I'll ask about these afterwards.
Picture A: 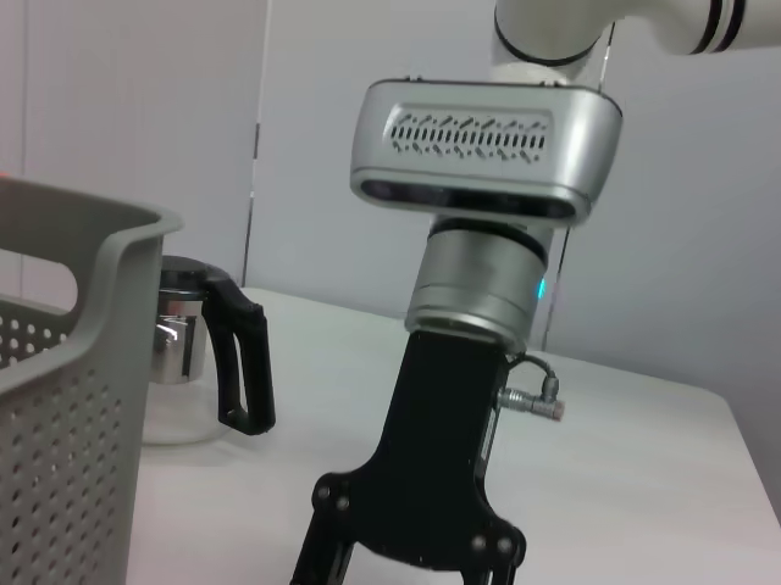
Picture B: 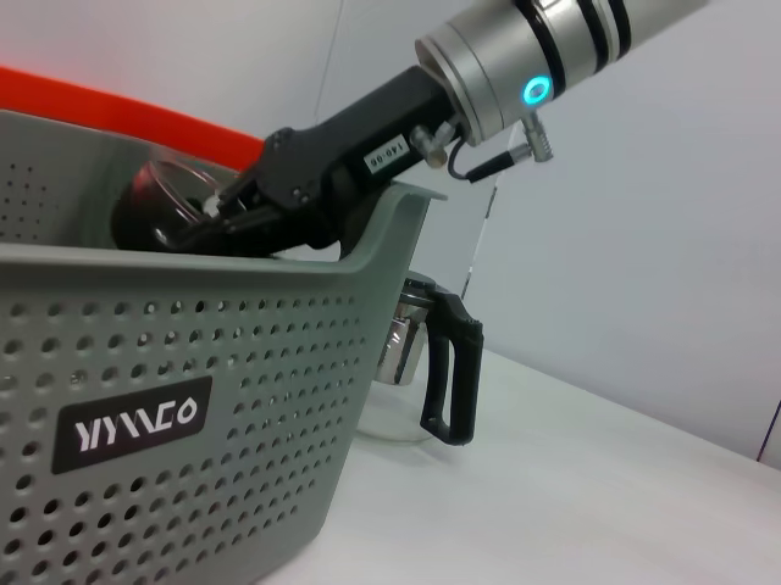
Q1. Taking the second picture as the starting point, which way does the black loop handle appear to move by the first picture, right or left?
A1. left

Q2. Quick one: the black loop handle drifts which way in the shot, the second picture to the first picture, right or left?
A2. left

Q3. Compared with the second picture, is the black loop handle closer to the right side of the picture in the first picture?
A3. no

